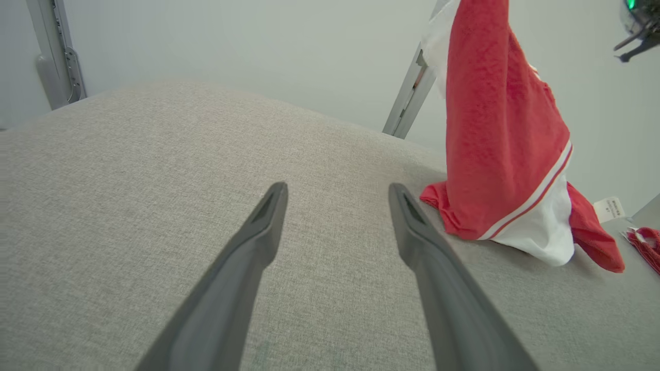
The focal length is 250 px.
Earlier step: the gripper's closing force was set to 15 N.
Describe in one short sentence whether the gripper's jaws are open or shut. The gripper's jaws are open.
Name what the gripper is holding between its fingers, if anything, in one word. Nothing
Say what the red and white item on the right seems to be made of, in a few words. Soft fabric
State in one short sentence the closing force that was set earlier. The closing force was set to 15 N.
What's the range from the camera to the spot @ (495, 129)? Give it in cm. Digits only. 21.5
